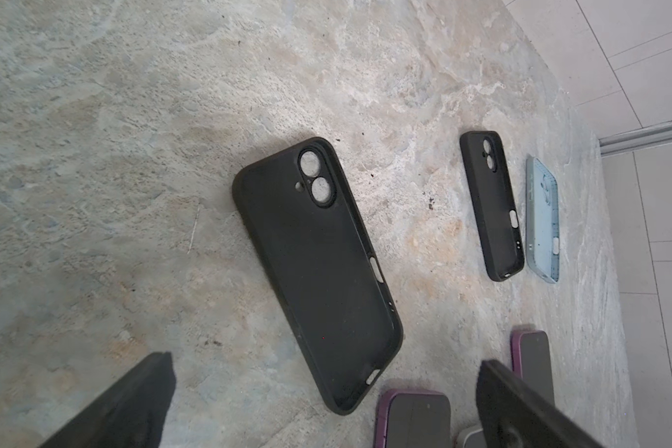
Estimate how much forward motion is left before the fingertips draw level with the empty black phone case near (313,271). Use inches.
4.0 inches
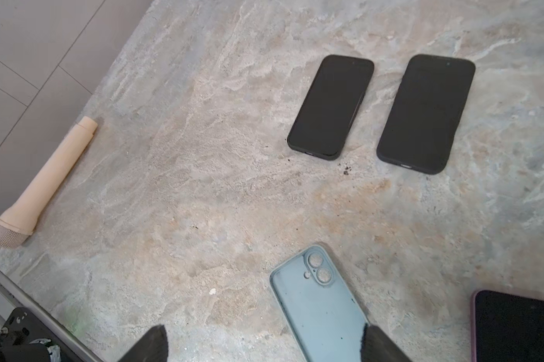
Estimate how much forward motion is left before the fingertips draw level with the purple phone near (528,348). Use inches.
3.1 inches
